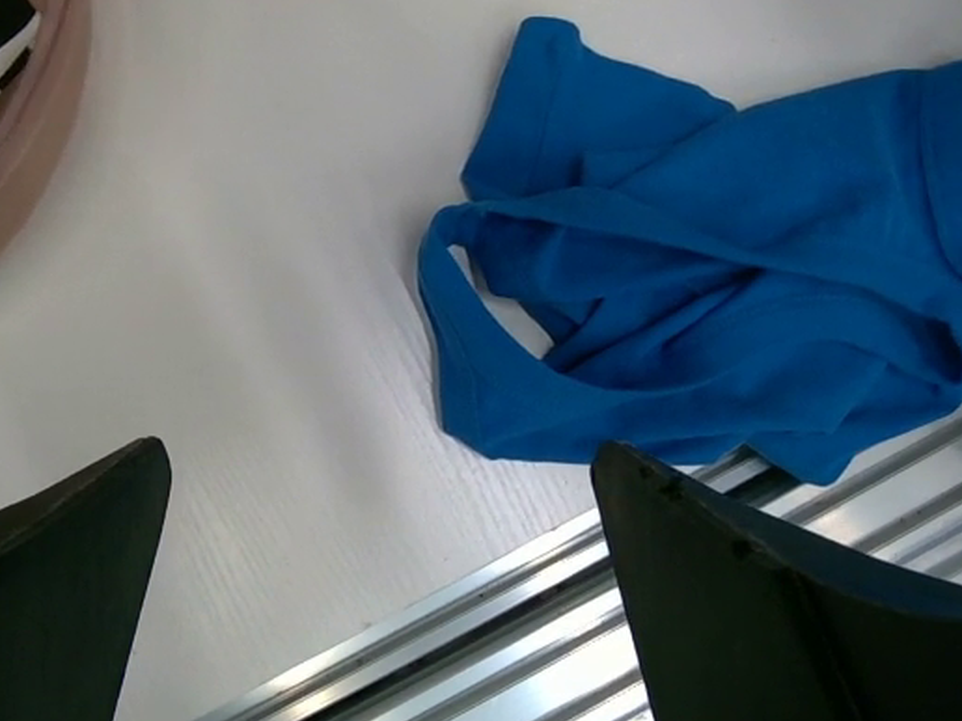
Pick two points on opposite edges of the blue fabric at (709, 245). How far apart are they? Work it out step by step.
Actual size ≈ 18.1 cm
Edges: (693, 463), (721, 101)
Size in pixels = √((721 - 693)² + (463 - 101)²) = 363 px
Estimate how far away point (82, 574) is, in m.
0.109
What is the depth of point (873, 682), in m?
0.067
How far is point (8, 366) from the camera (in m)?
0.345
